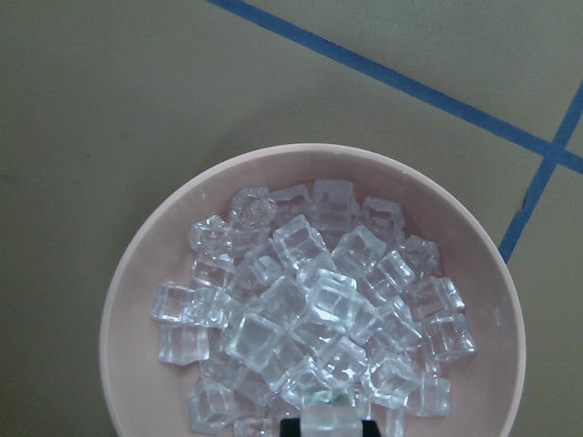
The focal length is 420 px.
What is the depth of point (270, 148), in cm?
19.3
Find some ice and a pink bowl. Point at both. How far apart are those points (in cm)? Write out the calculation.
Ice: pixel (359, 249), depth: about 23.6 cm
Pink bowl: pixel (147, 391), depth: about 23.0 cm
Offset across the image: about 14.0 cm
Depth offset = 23.6 - 23.0 = 0.6 cm
Total distance = sqrt(offset across the image^2 + depth offset^2) = sqrt(14.0^2 + 0.6^2) = 14.0 cm
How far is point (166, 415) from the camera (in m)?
0.236
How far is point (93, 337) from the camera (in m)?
0.301
